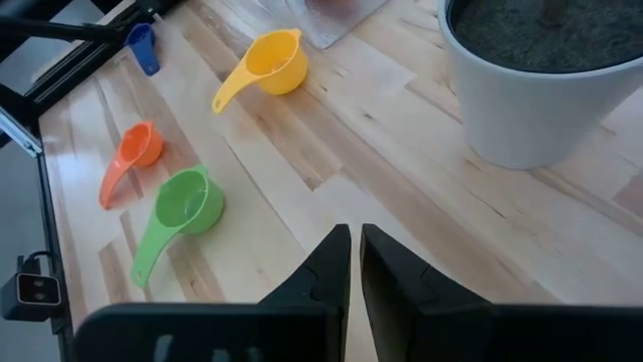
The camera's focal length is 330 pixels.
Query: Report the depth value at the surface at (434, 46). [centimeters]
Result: 38.2
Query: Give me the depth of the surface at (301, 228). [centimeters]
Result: 33.7
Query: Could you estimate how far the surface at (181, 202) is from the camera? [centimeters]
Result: 38.7
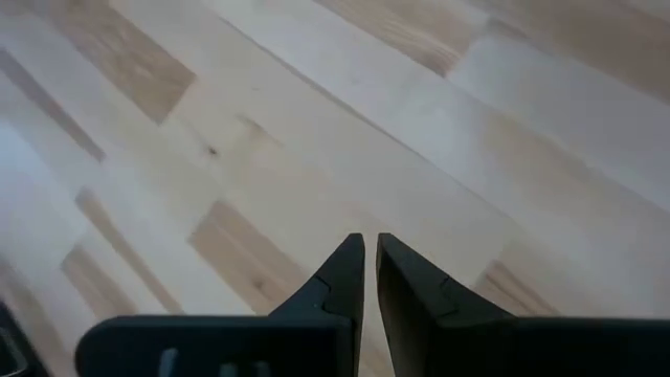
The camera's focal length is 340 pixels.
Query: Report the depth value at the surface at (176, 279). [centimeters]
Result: 22.7
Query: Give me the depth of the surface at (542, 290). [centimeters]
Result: 16.6
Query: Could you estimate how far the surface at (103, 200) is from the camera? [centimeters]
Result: 25.3
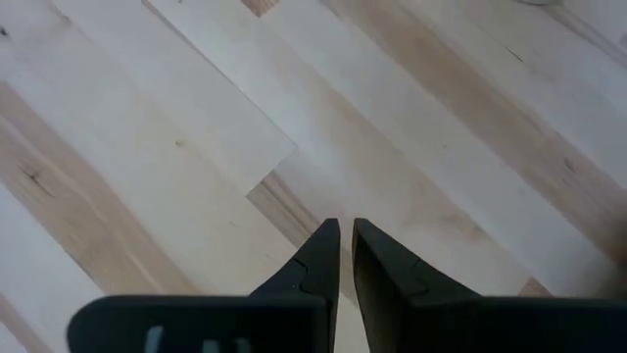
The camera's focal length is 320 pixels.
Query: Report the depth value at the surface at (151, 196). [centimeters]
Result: 18.4
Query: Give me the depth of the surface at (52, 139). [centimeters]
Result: 18.5
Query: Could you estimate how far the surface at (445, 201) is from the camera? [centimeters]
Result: 19.8
